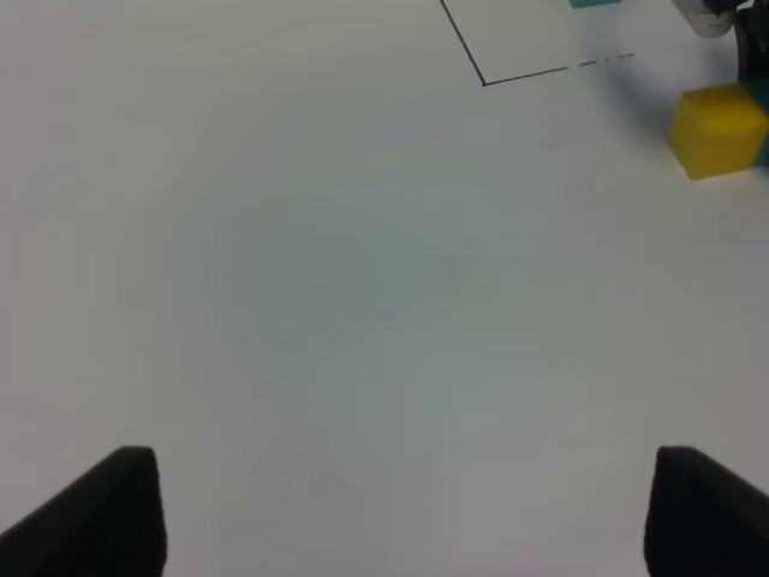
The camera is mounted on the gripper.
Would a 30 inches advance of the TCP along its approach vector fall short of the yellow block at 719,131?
No.
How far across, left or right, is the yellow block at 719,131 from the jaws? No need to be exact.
0.19 metres to the right.
